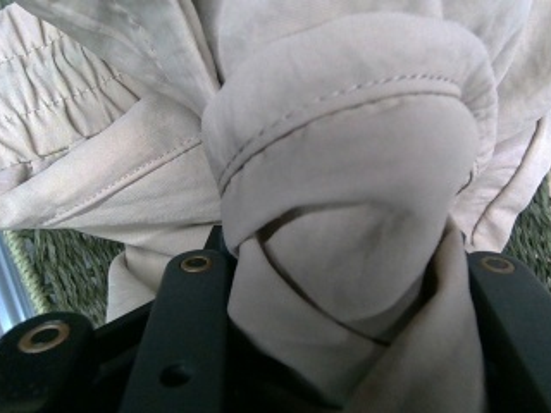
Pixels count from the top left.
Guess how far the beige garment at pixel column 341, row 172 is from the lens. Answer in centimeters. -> 6.4
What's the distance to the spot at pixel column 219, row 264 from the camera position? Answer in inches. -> 3.1
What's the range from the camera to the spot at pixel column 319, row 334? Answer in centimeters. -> 6.4
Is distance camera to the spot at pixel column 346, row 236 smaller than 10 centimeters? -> yes
